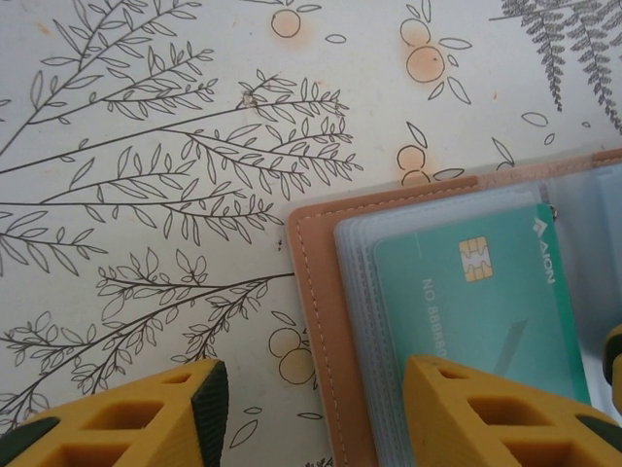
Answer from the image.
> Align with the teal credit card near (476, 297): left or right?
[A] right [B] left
[A]
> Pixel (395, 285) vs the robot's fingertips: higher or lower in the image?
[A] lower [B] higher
[B]
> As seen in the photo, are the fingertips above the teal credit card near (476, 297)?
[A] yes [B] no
[B]
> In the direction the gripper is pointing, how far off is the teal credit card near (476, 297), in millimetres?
17 millimetres
